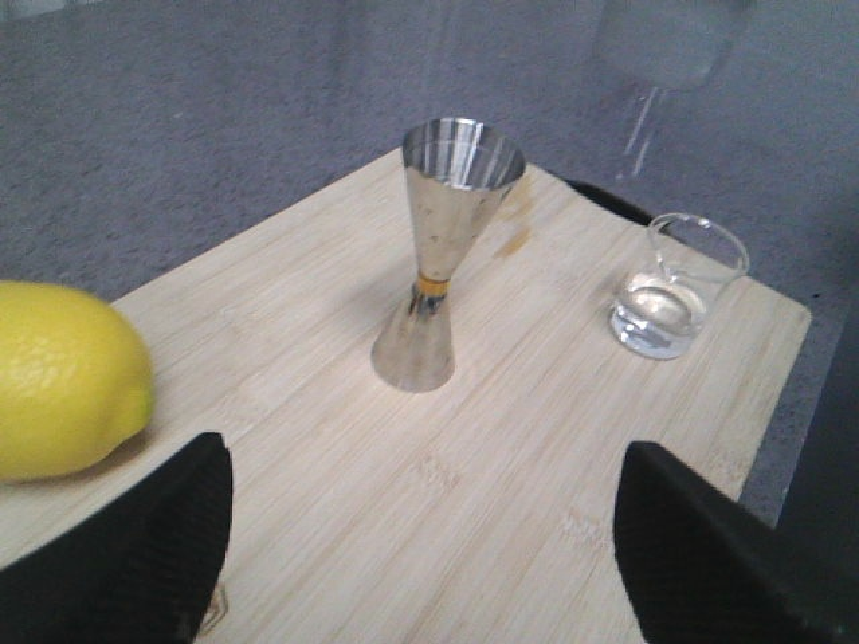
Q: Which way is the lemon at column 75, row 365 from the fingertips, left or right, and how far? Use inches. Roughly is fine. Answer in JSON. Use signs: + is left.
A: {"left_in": 4}
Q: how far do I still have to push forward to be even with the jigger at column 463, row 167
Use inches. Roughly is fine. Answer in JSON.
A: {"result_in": 6}
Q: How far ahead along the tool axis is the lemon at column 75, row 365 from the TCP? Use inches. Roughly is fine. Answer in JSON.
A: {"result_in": 4}
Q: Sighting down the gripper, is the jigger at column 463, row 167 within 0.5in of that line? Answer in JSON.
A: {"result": false}
